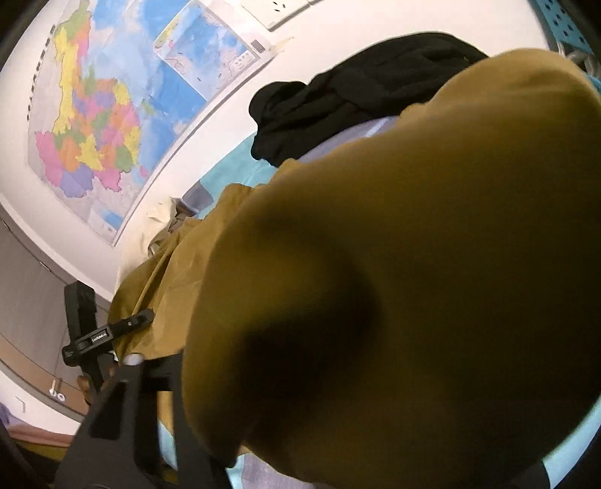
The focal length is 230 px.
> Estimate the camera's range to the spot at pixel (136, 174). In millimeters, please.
474 mm
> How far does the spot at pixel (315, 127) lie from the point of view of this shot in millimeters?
269 mm
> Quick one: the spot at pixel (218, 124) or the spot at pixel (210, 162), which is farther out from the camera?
The spot at pixel (210, 162)
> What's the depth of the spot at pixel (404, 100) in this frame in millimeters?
197 mm
